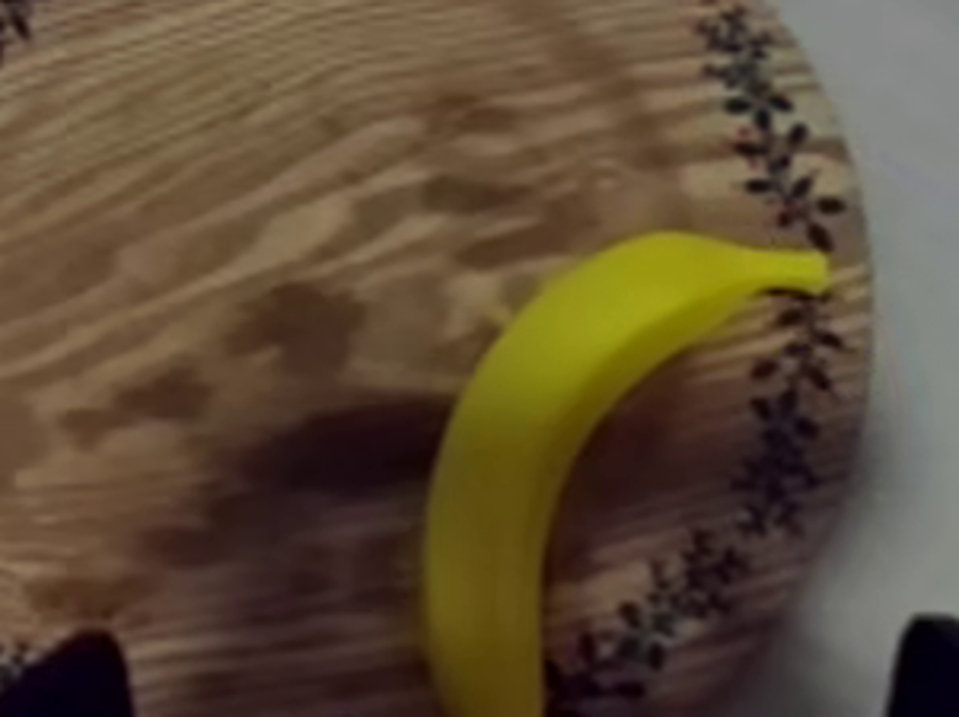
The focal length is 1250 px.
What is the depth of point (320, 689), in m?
0.299
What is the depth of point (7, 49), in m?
0.339
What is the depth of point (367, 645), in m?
0.304
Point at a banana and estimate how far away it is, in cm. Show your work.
Position in the image: (664, 285)
Opposite edges: (434, 683), (704, 236)
Size in the image = √((704 - 434)² + (683 - 236)²) = 522 px
Physical size ≈ 12.5 cm
Depth = focal length × physical size / size in the image = 1250 × 12.5 / 522 = 29.9 cm
